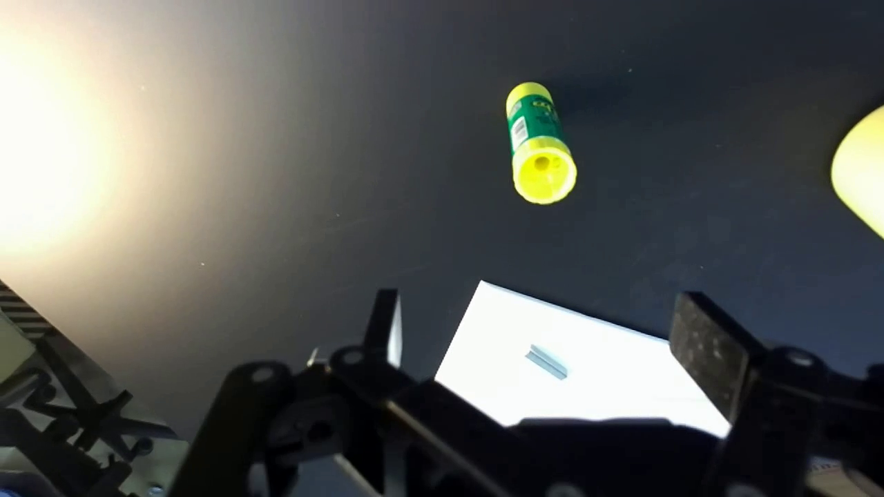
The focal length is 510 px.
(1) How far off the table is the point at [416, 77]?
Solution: 0.0 cm
